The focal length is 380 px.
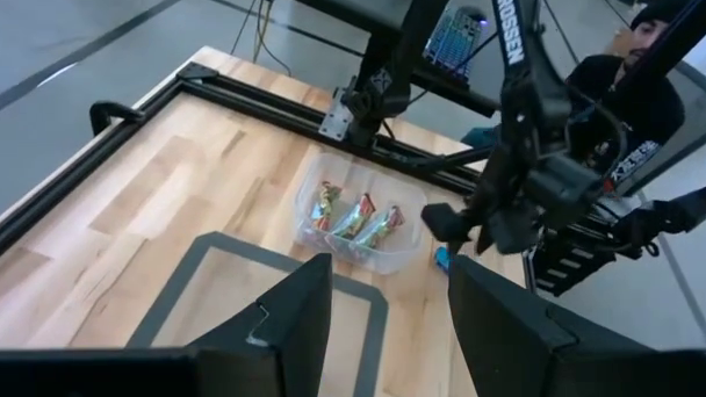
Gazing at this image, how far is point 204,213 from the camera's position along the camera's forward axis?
0.57 meters

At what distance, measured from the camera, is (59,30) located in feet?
6.68

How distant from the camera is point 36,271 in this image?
44.9 cm

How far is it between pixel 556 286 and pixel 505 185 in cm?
53.3

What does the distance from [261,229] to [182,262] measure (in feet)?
0.40

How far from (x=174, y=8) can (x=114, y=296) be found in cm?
262.7

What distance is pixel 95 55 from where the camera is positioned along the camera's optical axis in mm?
1983

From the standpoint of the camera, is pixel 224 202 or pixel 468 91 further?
pixel 468 91

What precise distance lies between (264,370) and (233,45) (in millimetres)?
2670

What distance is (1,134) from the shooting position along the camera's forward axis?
1.51 m

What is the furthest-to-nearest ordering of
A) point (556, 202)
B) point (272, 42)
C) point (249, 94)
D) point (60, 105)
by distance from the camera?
point (272, 42), point (60, 105), point (249, 94), point (556, 202)

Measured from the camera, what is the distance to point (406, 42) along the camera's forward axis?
590 millimetres

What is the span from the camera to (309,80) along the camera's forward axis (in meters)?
2.33

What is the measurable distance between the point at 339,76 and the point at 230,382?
100.89 inches

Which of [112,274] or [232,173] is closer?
[112,274]

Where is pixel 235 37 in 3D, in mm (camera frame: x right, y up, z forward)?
(-773, 1056, 2479)

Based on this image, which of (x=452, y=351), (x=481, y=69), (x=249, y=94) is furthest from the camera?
(x=481, y=69)

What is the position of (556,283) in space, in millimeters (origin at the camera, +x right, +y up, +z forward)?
(480, -201, 873)

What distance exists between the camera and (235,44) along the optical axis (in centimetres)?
241.6

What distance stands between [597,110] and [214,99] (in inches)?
26.80

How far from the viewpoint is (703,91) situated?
140.8 cm

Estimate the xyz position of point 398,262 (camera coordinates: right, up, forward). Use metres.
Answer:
(0.071, -0.100, 0.583)
